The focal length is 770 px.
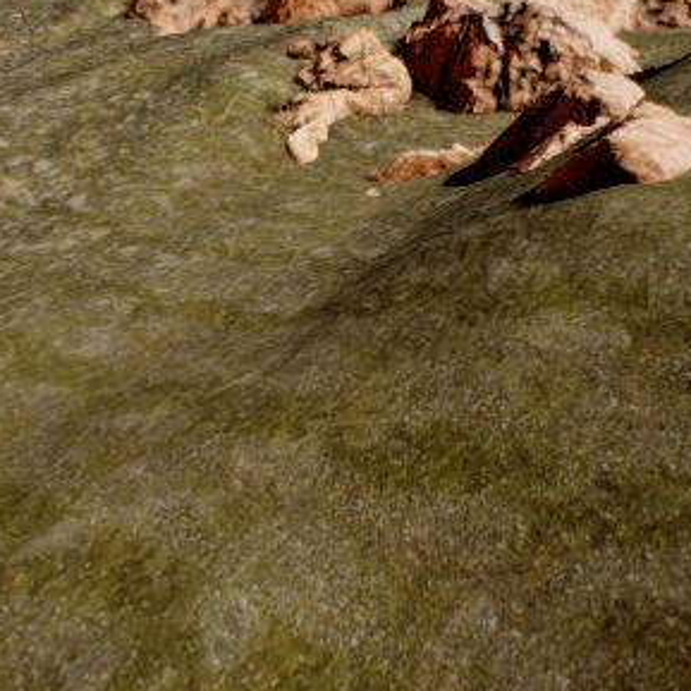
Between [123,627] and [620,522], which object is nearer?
[620,522]

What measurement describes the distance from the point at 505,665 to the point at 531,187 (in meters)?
11.1

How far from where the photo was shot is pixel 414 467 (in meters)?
10.6

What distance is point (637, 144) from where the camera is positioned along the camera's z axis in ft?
46.1

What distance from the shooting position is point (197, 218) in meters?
25.4

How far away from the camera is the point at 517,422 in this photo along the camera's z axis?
1055cm

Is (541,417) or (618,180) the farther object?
(618,180)

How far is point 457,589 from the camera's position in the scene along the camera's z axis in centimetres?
887

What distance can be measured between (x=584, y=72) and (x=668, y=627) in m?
17.7

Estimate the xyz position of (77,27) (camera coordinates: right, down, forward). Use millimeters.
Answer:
(-19006, -22804, 53378)

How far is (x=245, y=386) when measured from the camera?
44.5 ft

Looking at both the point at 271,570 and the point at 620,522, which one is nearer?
the point at 620,522

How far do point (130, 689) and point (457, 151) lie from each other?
69.0ft

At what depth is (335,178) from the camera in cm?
2761

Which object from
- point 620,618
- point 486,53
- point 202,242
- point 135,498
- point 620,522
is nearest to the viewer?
point 620,618

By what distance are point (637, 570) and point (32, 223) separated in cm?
2384

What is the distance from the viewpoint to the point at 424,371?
1199 cm

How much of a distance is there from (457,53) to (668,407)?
3062 cm

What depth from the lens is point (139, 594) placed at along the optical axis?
999 centimetres

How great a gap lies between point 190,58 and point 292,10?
881cm

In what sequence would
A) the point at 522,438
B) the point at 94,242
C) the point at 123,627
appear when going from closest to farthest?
the point at 123,627, the point at 522,438, the point at 94,242

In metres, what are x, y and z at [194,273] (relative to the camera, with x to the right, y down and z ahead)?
(-3.91, -2.02, 20.60)

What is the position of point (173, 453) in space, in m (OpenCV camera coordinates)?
(-2.55, 1.52, 12.30)
